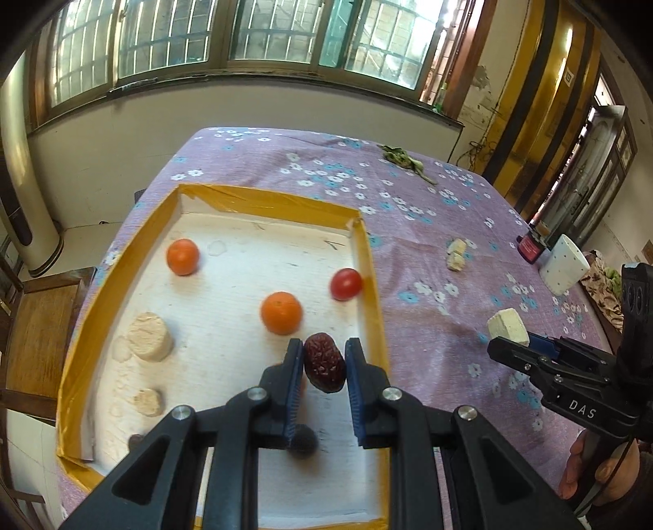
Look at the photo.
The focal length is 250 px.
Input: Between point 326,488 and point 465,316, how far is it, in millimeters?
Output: Around 240 mm, point to point.
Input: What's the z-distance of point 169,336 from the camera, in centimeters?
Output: The camera is 16.5 cm from point 169,336.
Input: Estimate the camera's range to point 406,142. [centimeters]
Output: The depth is 120.1 cm.
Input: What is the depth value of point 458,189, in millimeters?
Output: Maybe 544 mm.
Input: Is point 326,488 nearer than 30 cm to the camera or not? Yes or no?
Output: Yes.
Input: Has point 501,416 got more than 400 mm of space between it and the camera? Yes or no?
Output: No.
